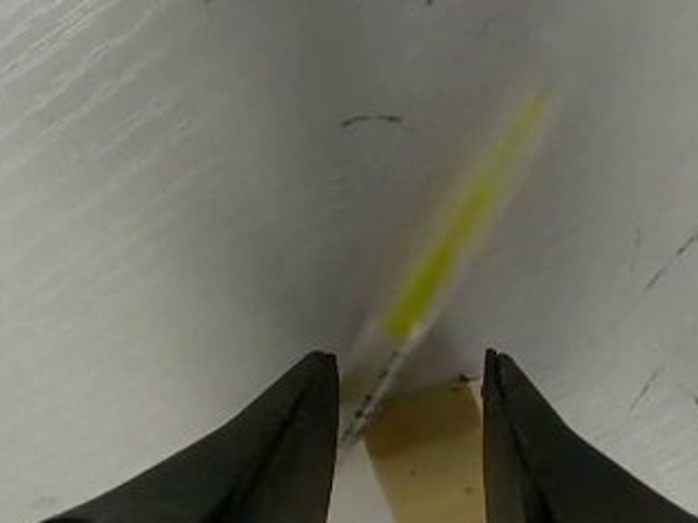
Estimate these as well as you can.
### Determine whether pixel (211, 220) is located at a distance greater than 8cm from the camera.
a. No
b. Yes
b.

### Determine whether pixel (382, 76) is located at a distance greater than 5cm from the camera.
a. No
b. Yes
b.

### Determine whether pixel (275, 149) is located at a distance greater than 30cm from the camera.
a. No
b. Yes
a.

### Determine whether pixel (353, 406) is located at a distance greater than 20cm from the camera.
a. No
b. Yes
a.

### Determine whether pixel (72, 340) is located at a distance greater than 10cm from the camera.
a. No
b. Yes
b.

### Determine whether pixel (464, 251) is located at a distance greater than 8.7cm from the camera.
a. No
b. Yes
b.

